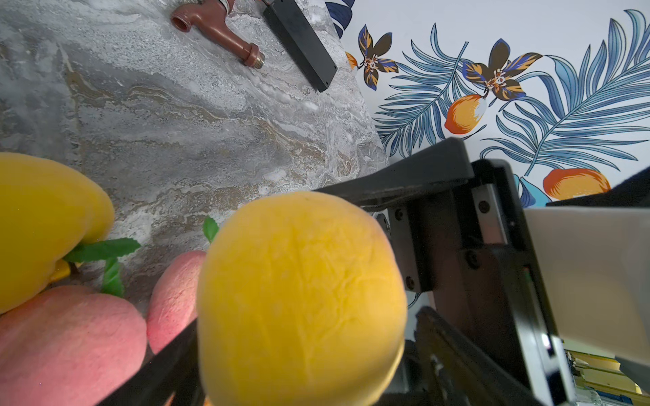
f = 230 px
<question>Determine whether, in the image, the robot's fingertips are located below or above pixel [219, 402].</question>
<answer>The robot's fingertips appear above pixel [219, 402] in the image.</answer>
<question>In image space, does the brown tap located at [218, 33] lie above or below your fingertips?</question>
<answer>In the picture, the brown tap located at [218, 33] is above the fingertips.</answer>
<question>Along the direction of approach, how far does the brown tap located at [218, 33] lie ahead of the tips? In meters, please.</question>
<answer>I'd say 0.256 meters.</answer>
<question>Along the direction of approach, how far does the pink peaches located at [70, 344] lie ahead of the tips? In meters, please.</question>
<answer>I'd say 0.011 meters.</answer>
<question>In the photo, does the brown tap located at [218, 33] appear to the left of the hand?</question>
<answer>Yep.</answer>
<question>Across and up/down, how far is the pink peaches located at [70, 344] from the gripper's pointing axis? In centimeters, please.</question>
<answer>Move the gripper 13.3 centimeters left and 3.5 centimeters down.</answer>
